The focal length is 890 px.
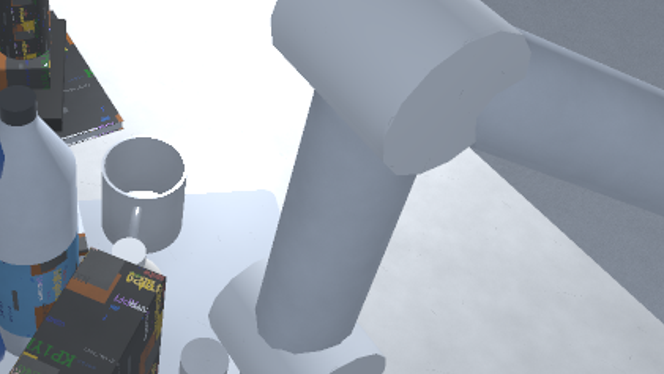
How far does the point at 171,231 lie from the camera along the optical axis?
95.4 cm

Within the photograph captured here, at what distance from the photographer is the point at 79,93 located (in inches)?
42.55

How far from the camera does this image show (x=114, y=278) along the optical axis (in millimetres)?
662

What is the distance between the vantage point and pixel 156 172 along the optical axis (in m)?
0.986

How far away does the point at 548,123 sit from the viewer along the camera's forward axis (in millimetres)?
564

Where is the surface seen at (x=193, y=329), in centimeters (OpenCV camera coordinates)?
(-14.2, 14.5, 90.9)

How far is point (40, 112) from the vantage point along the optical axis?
1.015 metres

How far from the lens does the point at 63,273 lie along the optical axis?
0.776 m

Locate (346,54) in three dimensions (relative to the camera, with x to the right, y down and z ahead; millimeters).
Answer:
(8, -75, 505)

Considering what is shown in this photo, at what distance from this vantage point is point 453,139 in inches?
21.57

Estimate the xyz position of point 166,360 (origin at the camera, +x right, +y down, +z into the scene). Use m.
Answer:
(-0.164, 0.172, 0.880)

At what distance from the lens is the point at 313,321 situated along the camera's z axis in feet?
2.250
